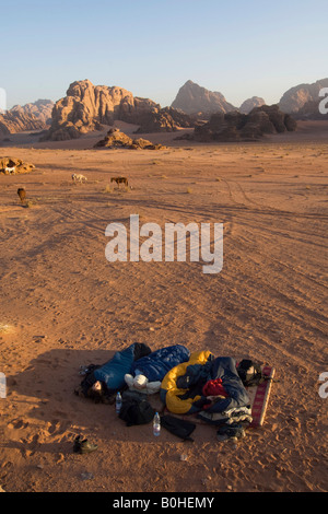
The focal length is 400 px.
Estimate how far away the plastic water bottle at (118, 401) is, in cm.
482.4
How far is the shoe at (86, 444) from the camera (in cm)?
420.1
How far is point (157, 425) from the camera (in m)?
4.453
